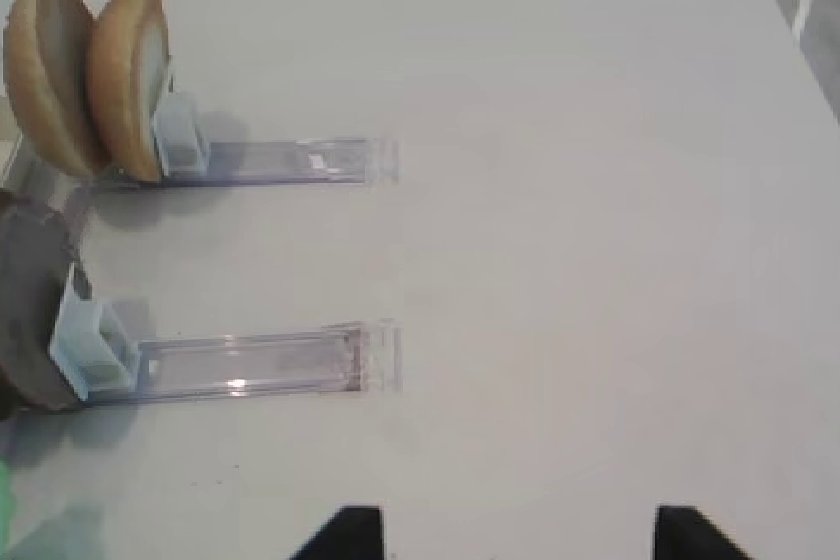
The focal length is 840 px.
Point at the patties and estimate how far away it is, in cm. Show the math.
Position in the image: (16, 320)
Edge pixels: (21, 197), (21, 408)
Size in pixels = 408 - 197 = 211 px
True size ≈ 7.2 cm
Distance = focal length × true size / size in pixels = 840 × 7.2 / 211 = 28.7 cm
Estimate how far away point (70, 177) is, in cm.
40.0
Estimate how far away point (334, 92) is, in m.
0.479
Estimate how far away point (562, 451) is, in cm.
33.8
